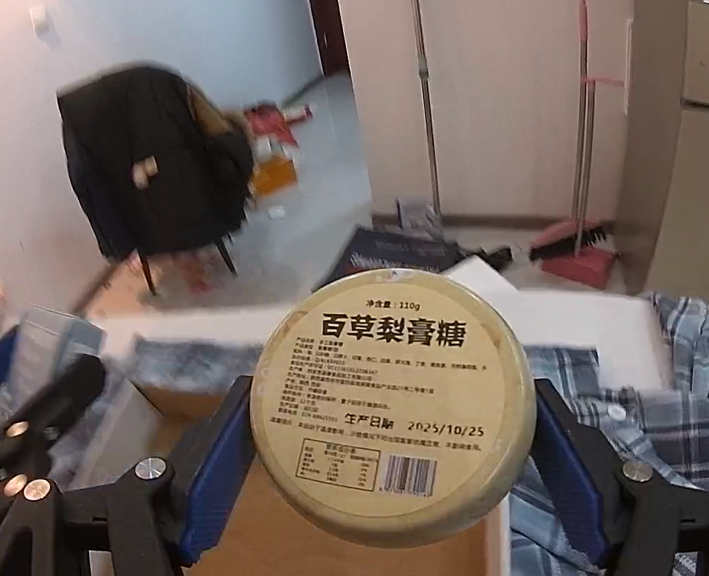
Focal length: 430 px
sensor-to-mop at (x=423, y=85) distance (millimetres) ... 1263
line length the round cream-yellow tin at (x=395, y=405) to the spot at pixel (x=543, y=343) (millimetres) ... 232
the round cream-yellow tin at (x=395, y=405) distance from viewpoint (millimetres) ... 93
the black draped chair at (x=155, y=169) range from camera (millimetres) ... 1202
